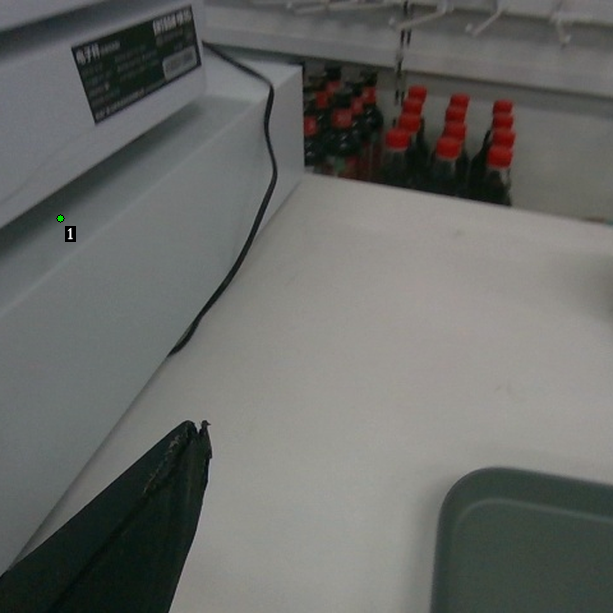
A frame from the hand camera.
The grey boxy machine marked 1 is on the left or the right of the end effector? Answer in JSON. {"result": "left"}
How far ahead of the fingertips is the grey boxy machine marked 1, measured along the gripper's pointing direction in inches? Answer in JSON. {"result_in": 6.0}
